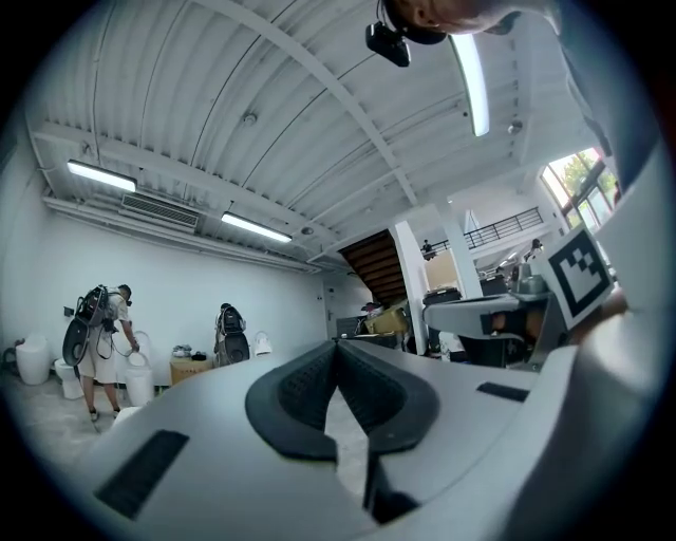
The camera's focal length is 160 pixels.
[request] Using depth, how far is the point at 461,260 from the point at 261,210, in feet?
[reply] Approx. 9.4 feet.
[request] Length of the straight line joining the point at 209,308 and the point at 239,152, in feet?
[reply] Approx. 8.3 feet.
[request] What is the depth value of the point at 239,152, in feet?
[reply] Approx. 4.4 feet.
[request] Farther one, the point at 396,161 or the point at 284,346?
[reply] The point at 284,346.
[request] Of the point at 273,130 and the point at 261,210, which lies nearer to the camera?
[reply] The point at 273,130.
